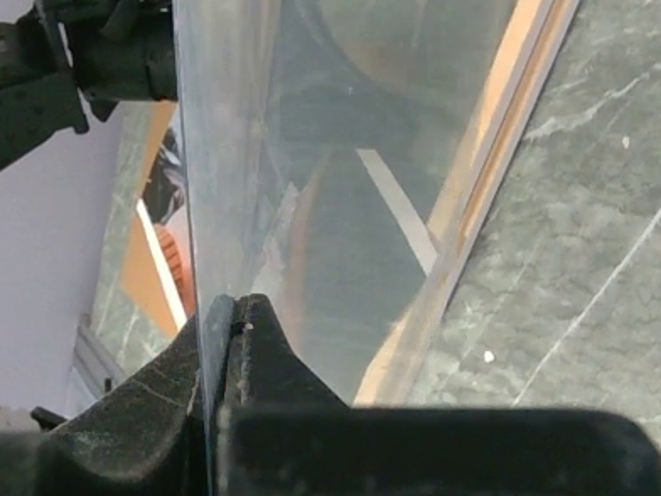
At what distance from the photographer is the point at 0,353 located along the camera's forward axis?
0.901 metres

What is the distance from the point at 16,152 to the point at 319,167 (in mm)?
179

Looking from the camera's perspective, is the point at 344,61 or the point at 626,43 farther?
the point at 344,61

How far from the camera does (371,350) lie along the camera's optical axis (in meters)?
0.457

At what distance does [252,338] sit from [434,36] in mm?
334

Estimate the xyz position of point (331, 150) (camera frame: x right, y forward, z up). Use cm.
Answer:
(0.0, 41.8, 5.6)

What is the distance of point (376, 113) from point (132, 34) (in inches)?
5.87

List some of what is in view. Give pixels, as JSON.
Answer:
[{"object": "glass pane", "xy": [280, 68]}]

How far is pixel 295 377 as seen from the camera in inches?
3.82

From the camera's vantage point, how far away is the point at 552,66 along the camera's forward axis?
15.07 inches

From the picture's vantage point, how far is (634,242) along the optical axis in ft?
1.119

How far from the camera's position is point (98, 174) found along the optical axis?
2.950ft

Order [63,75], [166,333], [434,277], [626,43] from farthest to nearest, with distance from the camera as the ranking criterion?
[166,333], [434,277], [63,75], [626,43]

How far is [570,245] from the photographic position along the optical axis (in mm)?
368

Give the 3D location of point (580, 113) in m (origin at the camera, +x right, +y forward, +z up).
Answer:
(0.122, 0.367, 0.066)

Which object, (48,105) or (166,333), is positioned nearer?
(48,105)

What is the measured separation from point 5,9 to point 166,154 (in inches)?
10.29

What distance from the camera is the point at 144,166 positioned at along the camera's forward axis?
0.824 meters
